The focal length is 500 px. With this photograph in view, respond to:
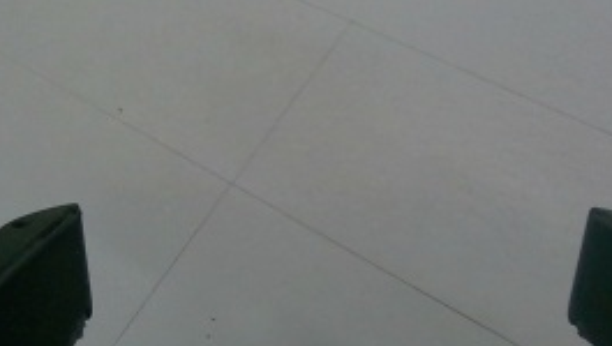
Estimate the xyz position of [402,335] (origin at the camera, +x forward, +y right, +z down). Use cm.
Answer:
(16.4, 3.2, 5.4)

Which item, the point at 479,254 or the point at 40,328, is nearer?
the point at 40,328

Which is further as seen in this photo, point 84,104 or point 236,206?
point 84,104

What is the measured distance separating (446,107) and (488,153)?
25 millimetres

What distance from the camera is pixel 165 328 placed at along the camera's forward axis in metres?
0.165

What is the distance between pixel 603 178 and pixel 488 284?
0.205ft

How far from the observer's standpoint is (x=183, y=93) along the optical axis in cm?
20.8

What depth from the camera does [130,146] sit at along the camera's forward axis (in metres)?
0.197

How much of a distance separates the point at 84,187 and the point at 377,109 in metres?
0.119

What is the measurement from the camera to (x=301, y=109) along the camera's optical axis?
204 millimetres

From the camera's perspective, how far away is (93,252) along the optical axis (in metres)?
0.177

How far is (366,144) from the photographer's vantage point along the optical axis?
0.645 feet

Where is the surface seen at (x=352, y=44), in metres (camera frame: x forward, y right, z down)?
(0.218, 0.019, -0.054)

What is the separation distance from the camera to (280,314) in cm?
16.7

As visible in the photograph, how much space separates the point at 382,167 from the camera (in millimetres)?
192

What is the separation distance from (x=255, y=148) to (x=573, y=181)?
0.119m

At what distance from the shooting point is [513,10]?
22.7cm

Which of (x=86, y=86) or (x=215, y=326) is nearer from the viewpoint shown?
(x=215, y=326)

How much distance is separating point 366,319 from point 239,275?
0.150 feet

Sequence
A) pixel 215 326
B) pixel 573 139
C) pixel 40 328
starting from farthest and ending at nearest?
pixel 573 139 > pixel 215 326 > pixel 40 328

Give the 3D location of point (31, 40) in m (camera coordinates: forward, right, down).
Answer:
(0.222, -0.124, -0.060)

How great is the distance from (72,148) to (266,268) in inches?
3.68

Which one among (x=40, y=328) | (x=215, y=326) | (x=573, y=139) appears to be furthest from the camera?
(x=573, y=139)
